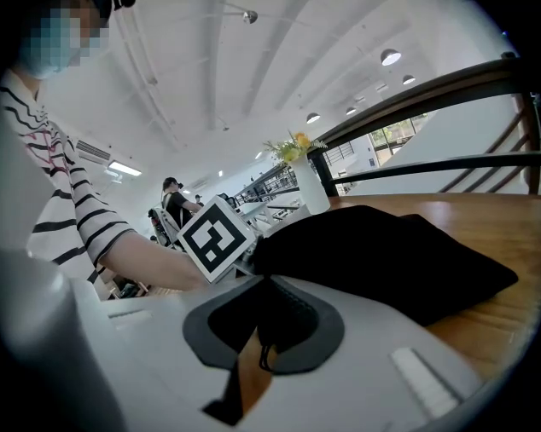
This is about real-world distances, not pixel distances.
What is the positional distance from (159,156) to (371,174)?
5000 millimetres

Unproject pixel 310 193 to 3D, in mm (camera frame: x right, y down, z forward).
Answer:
(159, -89, 504)

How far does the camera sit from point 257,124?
12.550 feet

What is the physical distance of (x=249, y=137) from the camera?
3.949 metres

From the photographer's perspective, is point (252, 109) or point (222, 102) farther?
point (252, 109)

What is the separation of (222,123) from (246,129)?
2.634 feet

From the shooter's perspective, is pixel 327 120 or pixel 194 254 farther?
pixel 327 120

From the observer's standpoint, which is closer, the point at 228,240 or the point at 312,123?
the point at 228,240

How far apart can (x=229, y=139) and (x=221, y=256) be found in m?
4.663

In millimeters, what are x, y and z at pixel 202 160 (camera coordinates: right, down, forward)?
(-2278, -1862, 3846)

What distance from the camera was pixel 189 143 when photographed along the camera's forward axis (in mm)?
3456

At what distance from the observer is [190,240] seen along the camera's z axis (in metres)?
0.123

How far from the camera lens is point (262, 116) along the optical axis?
3.736 metres

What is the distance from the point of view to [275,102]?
11.605 feet

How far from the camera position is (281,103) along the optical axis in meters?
3.650

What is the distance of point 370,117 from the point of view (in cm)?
31.2

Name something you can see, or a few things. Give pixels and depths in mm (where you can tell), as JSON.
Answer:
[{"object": "vase", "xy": [313, 188], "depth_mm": 491}, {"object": "person", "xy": [177, 204]}, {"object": "bag", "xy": [381, 255]}]

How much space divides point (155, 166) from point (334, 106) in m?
6.845
